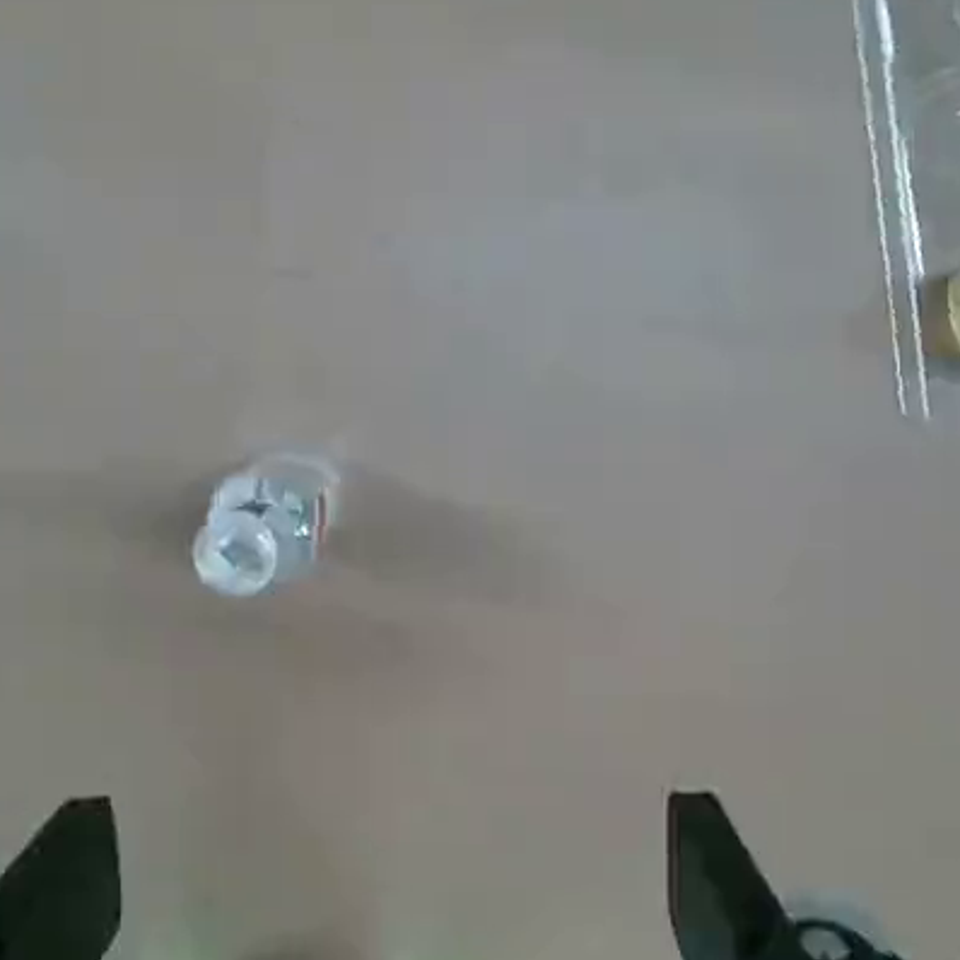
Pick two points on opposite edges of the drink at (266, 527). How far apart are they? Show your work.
Actual span ~ 6.5 cm
Edges: (208, 506), (319, 547)
Span in pixels = sqrt((319 - 208)**2 + (547 - 506)**2) = 118 px
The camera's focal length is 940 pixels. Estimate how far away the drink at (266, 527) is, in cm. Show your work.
Depth = focal length * actual span / span in pixels = 940 * 6.5 / 118 = 51.8 cm
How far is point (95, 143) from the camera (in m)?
0.64
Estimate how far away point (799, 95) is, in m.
0.62
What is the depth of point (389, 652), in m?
0.68
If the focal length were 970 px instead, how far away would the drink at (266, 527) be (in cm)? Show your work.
Depth = focal length * actual span / span in pixels = 970 * 6.5 / 118 = 53.4 cm
